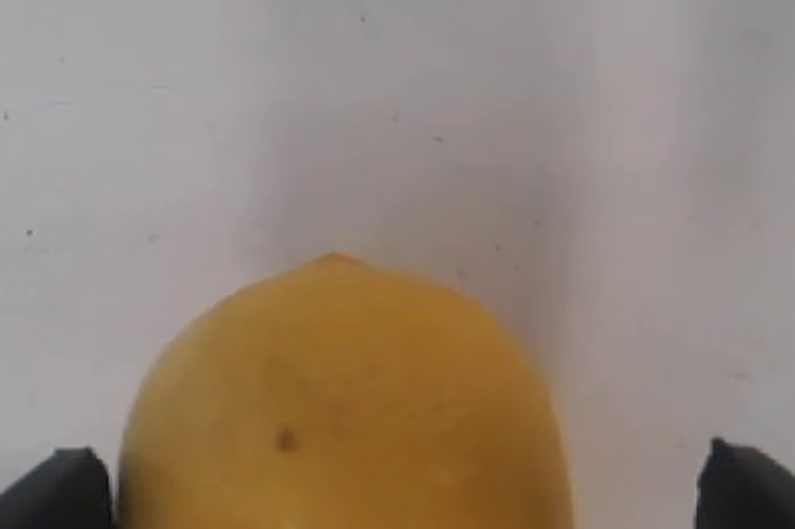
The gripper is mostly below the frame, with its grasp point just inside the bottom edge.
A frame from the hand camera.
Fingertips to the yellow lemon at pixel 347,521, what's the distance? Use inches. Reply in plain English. Measured at the fingertips, my distance to the yellow lemon at pixel 347,521 is 0.9 in.
